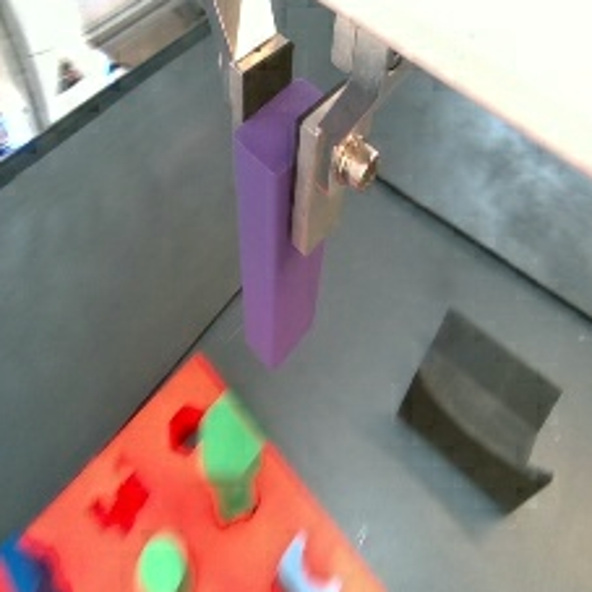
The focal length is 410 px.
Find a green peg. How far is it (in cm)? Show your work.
Location: (233, 447)
Endpoints: (202, 456), (259, 456)
Size in pixels = 259 - 202 = 57 px
Physical size ≈ 3.7 cm
Depth = focal length * physical size / size in pixels = 410 * 3.7 / 57 = 26.6 cm
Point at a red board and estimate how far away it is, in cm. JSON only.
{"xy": [95, 535], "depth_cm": 33.5}
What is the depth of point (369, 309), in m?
0.497
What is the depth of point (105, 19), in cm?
85.6
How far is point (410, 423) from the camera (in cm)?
42.2
